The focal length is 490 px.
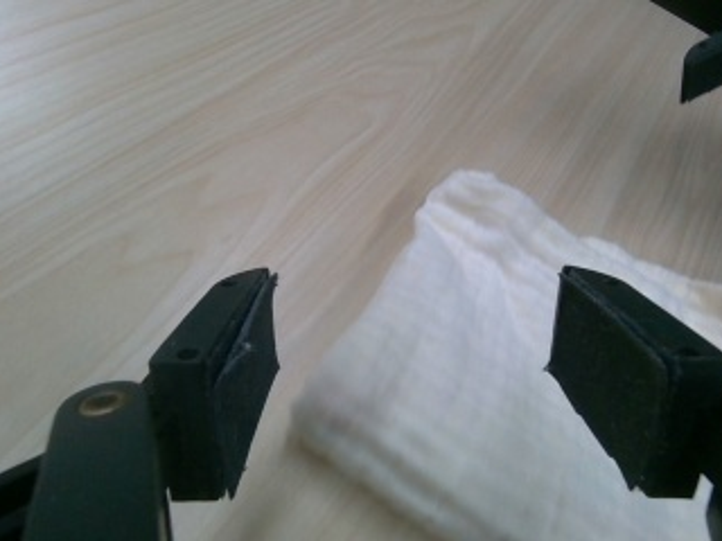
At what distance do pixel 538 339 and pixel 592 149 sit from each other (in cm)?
14.9

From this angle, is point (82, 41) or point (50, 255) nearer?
point (50, 255)

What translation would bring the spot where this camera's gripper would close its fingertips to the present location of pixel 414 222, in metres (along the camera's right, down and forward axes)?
(0.012, -0.029, 0.103)

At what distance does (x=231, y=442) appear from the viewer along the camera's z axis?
76 millimetres

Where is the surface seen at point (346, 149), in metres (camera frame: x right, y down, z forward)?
(-0.007, -0.057, 0.230)

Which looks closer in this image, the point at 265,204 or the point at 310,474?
the point at 310,474

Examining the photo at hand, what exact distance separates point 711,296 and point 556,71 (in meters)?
0.17

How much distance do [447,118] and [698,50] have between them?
0.11 metres

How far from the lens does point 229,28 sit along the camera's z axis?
25.7 cm

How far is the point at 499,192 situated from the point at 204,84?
14.6 centimetres

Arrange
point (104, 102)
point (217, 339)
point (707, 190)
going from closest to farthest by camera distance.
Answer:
point (217, 339)
point (104, 102)
point (707, 190)

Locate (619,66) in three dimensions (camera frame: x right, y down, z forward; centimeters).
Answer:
(17.8, -14.1, 33.3)

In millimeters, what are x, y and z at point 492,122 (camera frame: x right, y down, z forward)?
(72, -81, 267)

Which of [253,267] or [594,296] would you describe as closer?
[594,296]

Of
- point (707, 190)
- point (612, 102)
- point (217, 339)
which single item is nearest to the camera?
point (217, 339)

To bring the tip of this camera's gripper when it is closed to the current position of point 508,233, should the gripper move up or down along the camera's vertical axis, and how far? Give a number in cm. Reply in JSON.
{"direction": "up", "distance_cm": 2.3}

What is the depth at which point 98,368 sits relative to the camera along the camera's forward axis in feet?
0.51

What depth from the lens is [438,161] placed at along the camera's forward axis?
241mm

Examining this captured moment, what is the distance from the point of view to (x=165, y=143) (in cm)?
20.8

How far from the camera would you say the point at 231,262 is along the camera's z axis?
185mm

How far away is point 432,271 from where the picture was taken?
0.588ft

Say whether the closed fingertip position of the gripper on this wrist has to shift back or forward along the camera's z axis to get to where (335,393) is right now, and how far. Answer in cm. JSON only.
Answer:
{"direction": "forward", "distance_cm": 3.5}

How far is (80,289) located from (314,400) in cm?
9.0

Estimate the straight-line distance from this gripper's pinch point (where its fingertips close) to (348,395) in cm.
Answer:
4.8

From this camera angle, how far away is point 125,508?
0.05m

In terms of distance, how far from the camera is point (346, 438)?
148mm

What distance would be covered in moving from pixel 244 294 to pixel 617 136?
0.28 m
